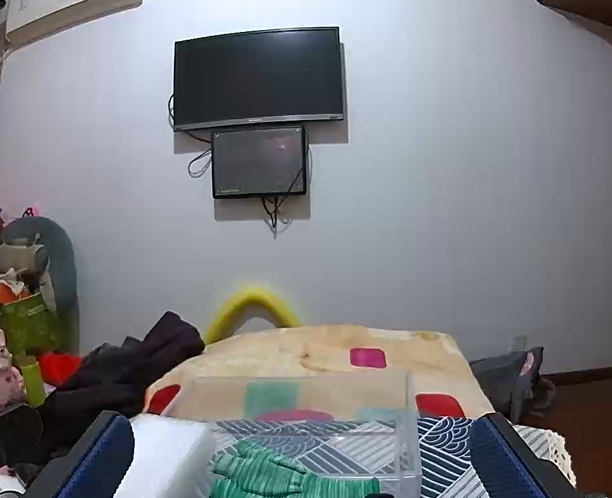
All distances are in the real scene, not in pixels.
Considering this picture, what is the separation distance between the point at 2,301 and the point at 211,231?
3.220 feet

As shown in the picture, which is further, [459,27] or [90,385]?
[459,27]

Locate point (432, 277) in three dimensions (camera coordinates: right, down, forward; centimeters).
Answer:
(56.8, 11.7, 174.7)

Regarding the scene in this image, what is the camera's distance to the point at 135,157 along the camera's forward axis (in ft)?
5.652

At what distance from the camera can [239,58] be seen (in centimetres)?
159.7

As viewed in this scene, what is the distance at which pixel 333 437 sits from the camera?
418 mm

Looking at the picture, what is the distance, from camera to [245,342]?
978 mm

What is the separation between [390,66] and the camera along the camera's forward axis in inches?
64.86

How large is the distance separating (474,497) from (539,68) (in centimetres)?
202.0

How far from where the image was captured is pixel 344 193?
171.7 cm

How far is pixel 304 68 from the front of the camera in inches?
62.87

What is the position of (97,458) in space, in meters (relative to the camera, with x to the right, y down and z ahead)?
(-0.052, 0.050, 0.081)

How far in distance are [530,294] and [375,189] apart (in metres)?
0.913

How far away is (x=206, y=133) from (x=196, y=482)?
1.638m

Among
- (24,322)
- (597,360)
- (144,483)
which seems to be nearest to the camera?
(144,483)

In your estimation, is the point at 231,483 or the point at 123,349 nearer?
the point at 231,483

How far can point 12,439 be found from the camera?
103 mm

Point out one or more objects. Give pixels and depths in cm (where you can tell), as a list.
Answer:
- white foam block [161, 477]: 24.2 cm
- green knit glove [278, 490]: 23.7 cm
- clear plastic box [402, 428]
